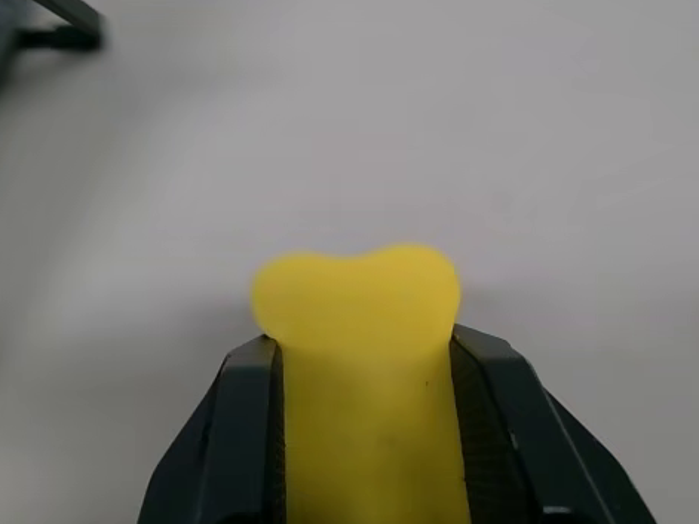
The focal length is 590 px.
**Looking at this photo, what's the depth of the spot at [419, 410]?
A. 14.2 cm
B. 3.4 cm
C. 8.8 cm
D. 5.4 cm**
C

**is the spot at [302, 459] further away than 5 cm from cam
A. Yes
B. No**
A

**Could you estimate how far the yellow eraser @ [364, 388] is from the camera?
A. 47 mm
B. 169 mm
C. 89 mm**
C

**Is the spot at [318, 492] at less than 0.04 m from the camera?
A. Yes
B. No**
B

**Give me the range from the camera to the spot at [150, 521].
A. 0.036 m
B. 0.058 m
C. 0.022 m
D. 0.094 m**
B

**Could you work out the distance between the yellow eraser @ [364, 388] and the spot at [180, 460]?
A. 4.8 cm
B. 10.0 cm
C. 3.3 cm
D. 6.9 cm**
C

